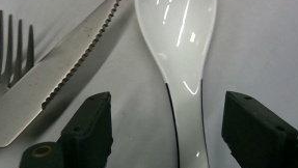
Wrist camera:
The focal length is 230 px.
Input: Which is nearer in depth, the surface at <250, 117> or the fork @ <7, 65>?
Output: the surface at <250, 117>
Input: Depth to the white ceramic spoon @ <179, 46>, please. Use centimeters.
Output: ~12 centimeters
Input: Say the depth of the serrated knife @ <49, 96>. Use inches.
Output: ~4 inches
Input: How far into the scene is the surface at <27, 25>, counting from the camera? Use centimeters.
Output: ~13 centimeters
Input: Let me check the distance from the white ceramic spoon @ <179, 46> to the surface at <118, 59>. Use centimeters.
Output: ~3 centimeters
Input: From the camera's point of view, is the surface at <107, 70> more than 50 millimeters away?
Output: yes
